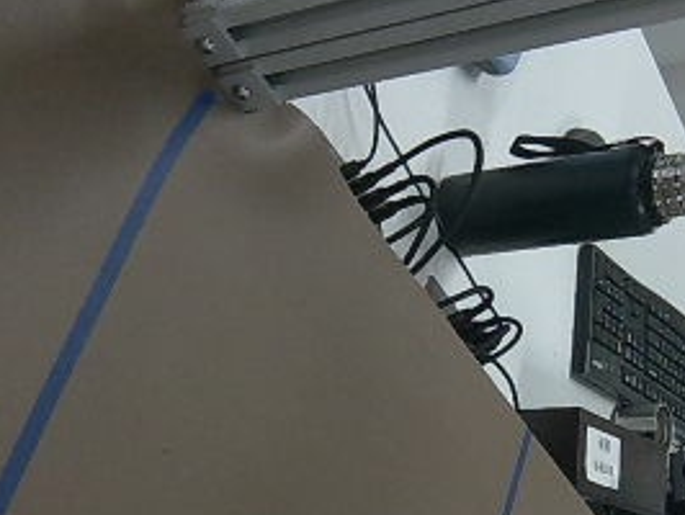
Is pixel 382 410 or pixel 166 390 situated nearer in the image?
pixel 166 390

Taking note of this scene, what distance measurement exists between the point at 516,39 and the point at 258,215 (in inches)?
6.81

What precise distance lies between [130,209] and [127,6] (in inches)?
3.77

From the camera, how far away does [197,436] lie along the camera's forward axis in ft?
1.957

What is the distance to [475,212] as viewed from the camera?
1.000 metres

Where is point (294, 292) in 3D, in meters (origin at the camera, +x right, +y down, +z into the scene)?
(-0.026, 0.020, 0.674)

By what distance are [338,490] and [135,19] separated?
0.279 meters

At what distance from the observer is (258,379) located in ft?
2.098

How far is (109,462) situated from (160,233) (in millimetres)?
114

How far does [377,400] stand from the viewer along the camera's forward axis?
28.77 inches

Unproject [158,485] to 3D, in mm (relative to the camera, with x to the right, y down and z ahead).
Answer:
(-88, 109, 571)

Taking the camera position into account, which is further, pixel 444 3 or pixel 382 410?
pixel 382 410

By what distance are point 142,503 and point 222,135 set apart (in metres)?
0.195

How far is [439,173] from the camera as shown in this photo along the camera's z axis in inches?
40.22

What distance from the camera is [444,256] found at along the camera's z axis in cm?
100.9

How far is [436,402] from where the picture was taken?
78.7cm

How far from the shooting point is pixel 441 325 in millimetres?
801

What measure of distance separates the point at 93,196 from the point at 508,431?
41.2cm

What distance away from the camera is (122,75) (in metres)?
0.582

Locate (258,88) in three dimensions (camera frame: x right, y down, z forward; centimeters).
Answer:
(-4.2, -8.5, 63.4)
